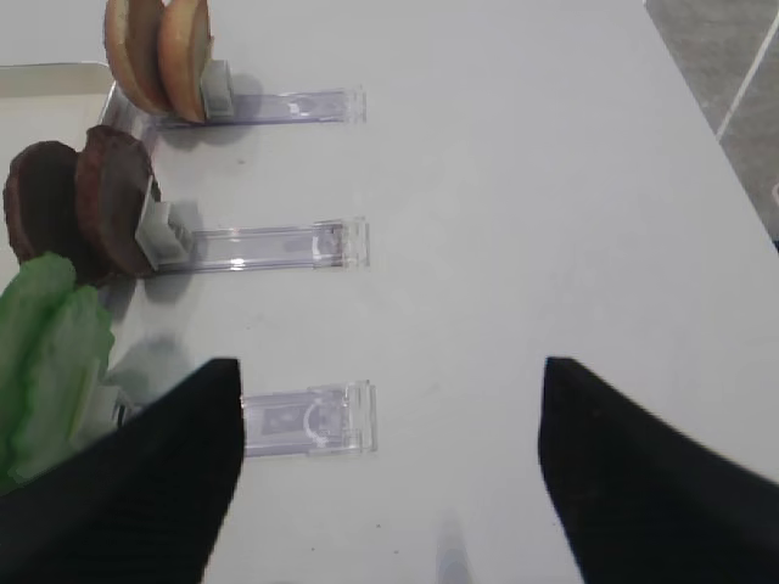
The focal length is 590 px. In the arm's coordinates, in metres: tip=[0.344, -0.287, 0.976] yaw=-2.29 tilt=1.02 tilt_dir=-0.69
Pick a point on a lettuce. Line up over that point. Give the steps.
Lettuce: at (49, 353)
Spot straight below the gripper: (405, 578)
Gap right in the image ≈ -0.147 m
Gap up in the image ≈ 0.069 m
Image right, in the arm's axes = (cos(yaw), sin(yaw)) = (cos(-2.29), sin(-2.29)) = (-0.659, -0.752)
Image up, in the arm's axes = (-sin(yaw), cos(yaw)) = (0.752, -0.659)
Move = gap right × image right + gap up × image up = -0.147 × (-0.659, -0.752) + 0.069 × (0.752, -0.659) = (0.149, 0.065) m
Target = tip + move = (0.344, -0.287) + (0.149, 0.065) = (0.493, -0.222) m
Length of the move = √(0.149² + 0.065²) = 0.163 m
Lined up before the move (within 0.02 m)? 0.163 ≥ 0.02, so no
